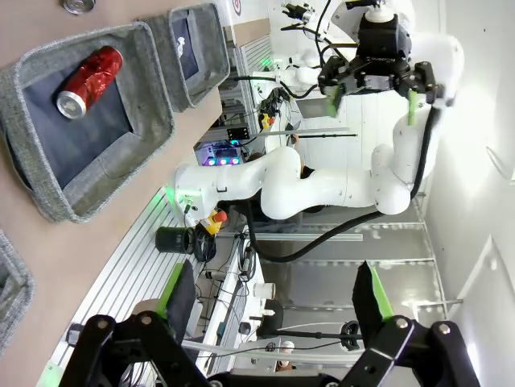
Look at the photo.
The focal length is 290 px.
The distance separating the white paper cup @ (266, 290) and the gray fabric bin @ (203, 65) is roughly 108 cm.
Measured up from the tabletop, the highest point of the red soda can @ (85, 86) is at 5 cm.
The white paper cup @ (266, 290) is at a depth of 141 cm.
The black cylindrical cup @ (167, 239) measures 7 cm across.
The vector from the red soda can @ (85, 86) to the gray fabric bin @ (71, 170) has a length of 12 cm.
